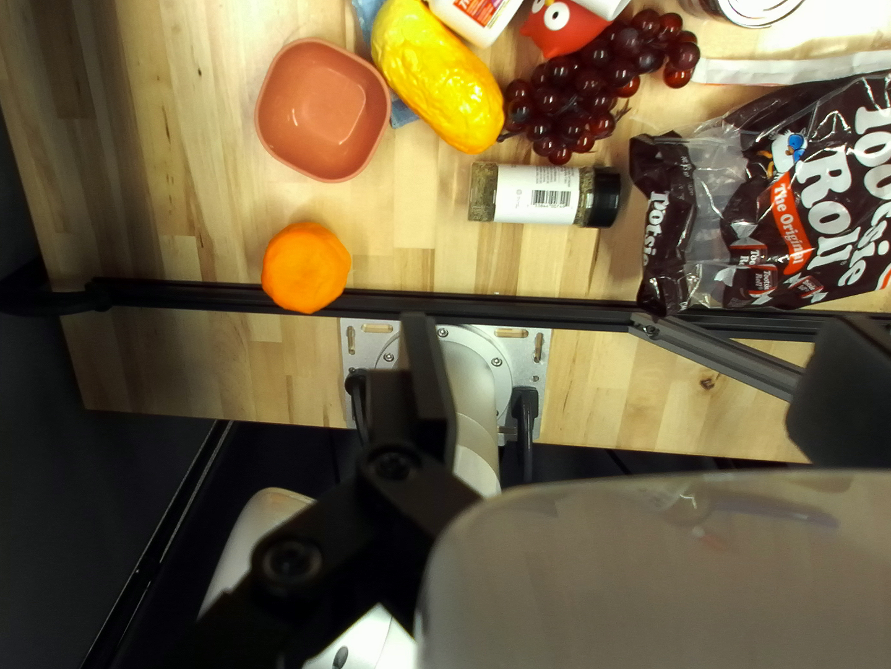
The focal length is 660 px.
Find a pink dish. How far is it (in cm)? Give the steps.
Pixel: (323, 109)
Edges: (293, 168), (349, 52)
Size in pixels = √((349 − 293)² + (168 − 52)²) = 129 px
Actual size ≈ 9.4 cm
Depth = focal length × actual size ÷ size in pixels = 660 × 9.4 ÷ 129 = 48.1 cm
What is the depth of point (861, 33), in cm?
43.2
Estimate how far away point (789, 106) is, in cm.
43.0
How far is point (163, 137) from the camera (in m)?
0.55
